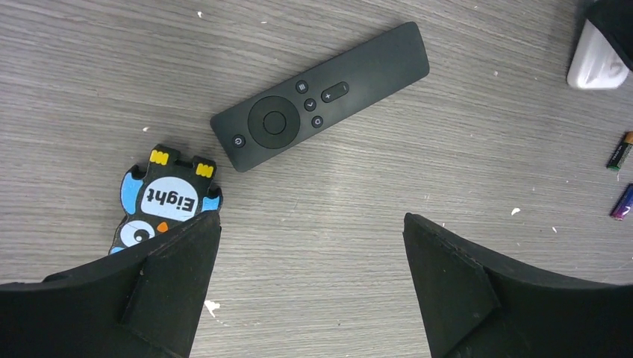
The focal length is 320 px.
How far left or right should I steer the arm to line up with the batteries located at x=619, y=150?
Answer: 12.4 inches to the right, approximately.
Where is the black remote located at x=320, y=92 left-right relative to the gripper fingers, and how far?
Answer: From here, 0.2 inches to the right.
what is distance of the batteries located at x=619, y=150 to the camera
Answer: It's 12.9 inches away.
